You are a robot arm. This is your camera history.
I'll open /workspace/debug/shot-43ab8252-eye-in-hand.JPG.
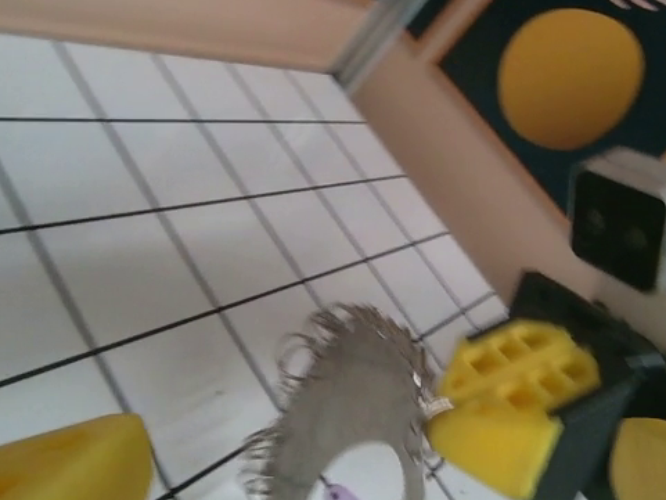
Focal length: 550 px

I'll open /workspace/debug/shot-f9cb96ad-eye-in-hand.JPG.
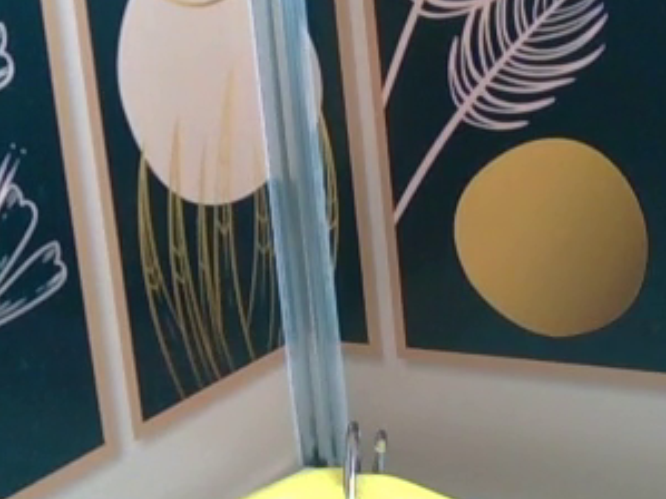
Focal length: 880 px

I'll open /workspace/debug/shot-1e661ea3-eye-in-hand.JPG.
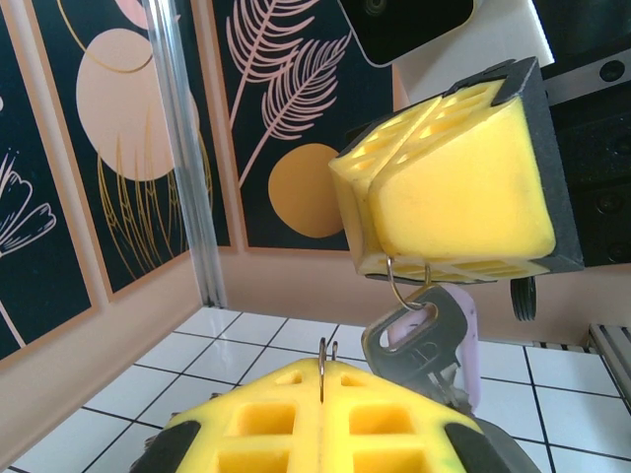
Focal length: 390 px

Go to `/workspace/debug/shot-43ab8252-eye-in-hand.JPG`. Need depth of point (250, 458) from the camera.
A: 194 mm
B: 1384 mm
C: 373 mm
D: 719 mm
C
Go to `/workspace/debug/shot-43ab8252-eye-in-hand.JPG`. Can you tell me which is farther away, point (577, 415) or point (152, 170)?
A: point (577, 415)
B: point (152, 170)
B
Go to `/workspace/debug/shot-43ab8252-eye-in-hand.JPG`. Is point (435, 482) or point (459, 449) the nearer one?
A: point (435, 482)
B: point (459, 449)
B
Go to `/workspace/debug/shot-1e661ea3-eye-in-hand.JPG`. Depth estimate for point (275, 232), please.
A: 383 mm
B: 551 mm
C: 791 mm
C
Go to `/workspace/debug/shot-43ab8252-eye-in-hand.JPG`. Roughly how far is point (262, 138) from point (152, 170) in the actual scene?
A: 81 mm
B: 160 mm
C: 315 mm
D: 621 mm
B
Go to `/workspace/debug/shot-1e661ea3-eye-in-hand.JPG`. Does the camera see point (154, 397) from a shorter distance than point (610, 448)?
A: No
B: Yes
A
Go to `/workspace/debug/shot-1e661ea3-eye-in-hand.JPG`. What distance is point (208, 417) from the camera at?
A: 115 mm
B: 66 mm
B
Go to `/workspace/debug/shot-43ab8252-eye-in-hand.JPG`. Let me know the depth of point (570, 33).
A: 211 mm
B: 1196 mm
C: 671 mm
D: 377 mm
C
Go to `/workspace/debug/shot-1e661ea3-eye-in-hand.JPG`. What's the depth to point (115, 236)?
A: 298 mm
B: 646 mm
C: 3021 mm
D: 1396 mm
B
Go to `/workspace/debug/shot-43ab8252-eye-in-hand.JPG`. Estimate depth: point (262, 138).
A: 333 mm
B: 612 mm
B
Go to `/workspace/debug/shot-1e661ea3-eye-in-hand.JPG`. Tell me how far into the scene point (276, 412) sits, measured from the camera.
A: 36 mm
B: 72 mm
B
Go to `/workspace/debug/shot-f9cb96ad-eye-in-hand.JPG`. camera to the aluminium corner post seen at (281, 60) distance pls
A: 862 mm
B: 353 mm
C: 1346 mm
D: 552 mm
A
